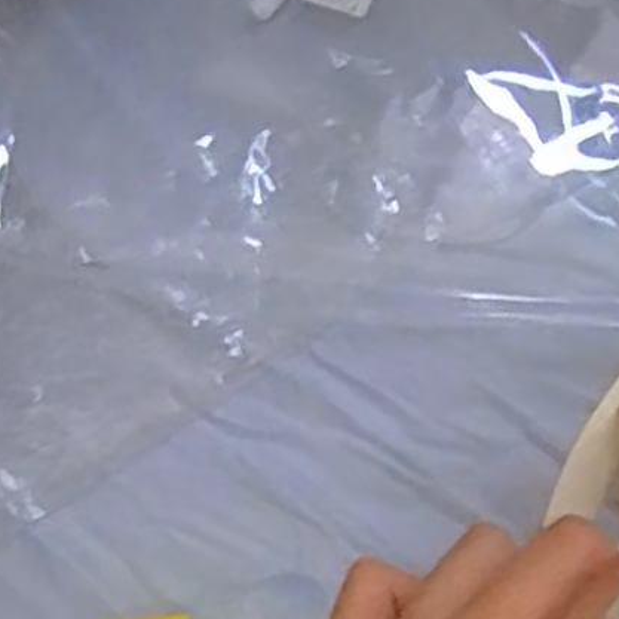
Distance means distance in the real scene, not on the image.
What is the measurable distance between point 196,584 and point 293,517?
4.0 cm

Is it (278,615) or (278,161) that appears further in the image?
(278,161)

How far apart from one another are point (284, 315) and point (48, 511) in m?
0.109

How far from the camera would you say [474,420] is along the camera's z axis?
0.392 meters

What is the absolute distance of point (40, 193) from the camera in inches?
16.40

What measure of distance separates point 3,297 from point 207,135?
0.334ft

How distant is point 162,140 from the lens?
1.396 feet

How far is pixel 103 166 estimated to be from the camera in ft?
1.382

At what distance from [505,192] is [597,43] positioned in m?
0.082

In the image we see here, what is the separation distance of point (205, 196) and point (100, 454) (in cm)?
10.7

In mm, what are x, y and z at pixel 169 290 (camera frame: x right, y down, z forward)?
(-53, -7, 402)

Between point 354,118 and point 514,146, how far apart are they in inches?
2.58

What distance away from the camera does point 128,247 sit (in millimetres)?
409

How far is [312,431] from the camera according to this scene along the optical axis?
1.292 ft

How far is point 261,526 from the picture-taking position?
15.15 inches

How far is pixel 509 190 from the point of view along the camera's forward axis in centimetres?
41.3

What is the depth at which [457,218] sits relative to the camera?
1.349ft

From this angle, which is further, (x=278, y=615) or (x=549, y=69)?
(x=549, y=69)

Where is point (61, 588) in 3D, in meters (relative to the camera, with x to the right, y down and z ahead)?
(-0.086, 0.096, 0.378)

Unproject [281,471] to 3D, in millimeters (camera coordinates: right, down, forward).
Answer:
(-10, 58, 390)
